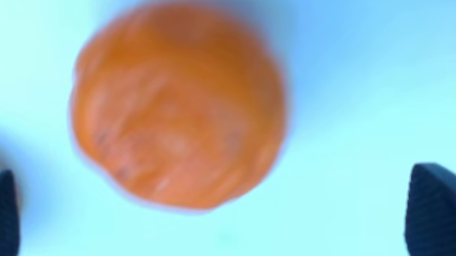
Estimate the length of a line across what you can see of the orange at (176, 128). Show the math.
Actual size ≈ 7.6 cm
Opposite edges: (166, 204), (194, 1)
Size in the image = √((194 − 166)² + (204 − 1)²) = 205 px
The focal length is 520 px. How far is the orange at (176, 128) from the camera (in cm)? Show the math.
Depth = focal length × actual size ÷ size in the image = 520 × 7.6 ÷ 205 = 19.3 cm
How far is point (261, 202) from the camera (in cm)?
24.4
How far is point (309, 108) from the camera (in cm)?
22.3
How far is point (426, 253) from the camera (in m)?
0.111
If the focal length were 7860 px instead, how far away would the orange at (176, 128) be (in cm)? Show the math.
Depth = focal length × actual size ÷ size in the image = 7860 × 7.6 ÷ 205 = 291.4 cm
